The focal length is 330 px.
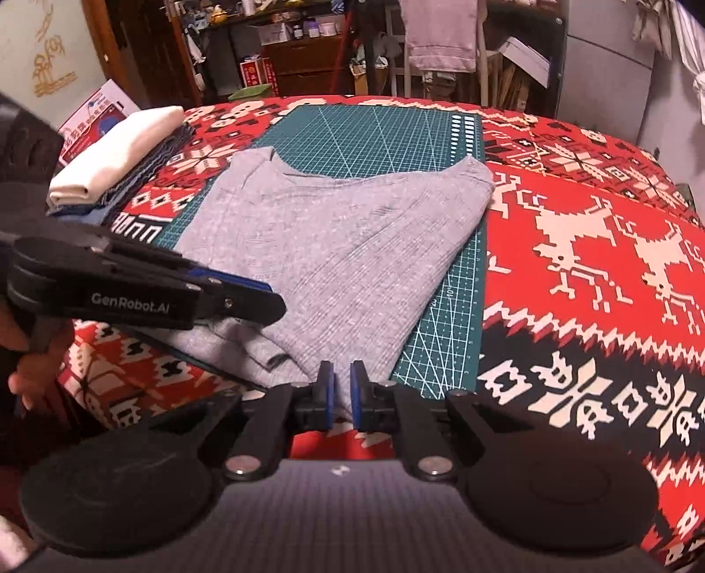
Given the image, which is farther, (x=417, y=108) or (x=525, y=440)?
(x=417, y=108)

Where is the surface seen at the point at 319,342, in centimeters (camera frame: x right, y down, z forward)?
(-1.1, 3.0, 18.1)

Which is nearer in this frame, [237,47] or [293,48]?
[293,48]

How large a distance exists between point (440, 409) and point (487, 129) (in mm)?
429

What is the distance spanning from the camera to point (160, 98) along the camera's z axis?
87.59 inches

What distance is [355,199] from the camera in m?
0.25

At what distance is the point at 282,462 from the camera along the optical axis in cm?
5.6

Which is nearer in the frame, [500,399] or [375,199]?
[500,399]

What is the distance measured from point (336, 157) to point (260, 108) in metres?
0.29

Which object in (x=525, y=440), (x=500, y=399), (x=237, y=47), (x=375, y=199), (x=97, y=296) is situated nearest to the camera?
(x=525, y=440)

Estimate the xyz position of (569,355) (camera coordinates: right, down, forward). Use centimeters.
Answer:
(14.6, 4.2, 16.5)

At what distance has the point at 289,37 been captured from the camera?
4.933ft

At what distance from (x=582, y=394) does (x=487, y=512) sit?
0.543 feet

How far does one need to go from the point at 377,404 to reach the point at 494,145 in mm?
376

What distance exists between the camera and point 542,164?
0.31 metres

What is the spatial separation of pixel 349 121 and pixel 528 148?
251mm

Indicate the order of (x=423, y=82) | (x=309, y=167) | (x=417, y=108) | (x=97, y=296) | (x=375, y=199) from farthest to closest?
(x=423, y=82), (x=417, y=108), (x=309, y=167), (x=375, y=199), (x=97, y=296)

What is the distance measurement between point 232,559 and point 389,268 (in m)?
0.19

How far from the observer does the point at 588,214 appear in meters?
0.25

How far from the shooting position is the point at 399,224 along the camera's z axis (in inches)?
8.81

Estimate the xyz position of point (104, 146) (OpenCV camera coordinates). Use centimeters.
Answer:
(-35.4, -21.6, 36.3)

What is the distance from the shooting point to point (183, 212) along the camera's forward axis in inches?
12.47

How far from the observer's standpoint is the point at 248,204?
0.28 m
